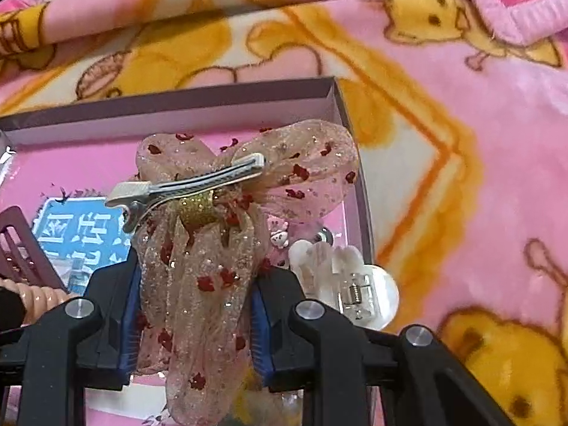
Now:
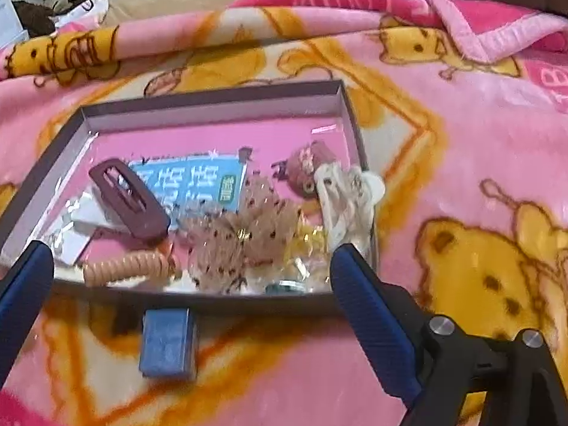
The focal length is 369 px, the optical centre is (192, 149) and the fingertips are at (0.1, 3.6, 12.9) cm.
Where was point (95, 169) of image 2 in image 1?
out of view
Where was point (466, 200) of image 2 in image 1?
[505, 276]
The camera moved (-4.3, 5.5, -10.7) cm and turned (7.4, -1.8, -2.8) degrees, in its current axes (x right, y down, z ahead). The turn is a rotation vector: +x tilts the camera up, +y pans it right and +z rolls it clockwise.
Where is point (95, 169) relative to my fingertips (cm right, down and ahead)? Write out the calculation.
Match in image 1: out of view, so can't triangulate
Depth ≈ 32.3 cm
Right of the camera ≈ -8.7 cm
Down from the camera ≈ 1.8 cm
Offset = (right, down, depth) - fingertips = (-8.7, 1.8, 32.3) - (0.1, 3.6, 12.9) = (-8.8, -1.8, 19.4) cm
If I closed now, would that point be between the fingertips? no
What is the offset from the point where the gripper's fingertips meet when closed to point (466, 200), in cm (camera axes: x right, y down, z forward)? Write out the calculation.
Match in image 1: (505, 276)
Lens distortion: too large to triangulate
Depth ≈ 23.0 cm
Right of the camera ≈ 21.6 cm
Down from the camera ≈ 4.1 cm
Offset = (right, down, depth) - fingertips = (21.6, 4.1, 23.0) - (0.1, 3.6, 12.9) = (21.5, 0.5, 10.1) cm
If I closed now, would that point be between the fingertips? no
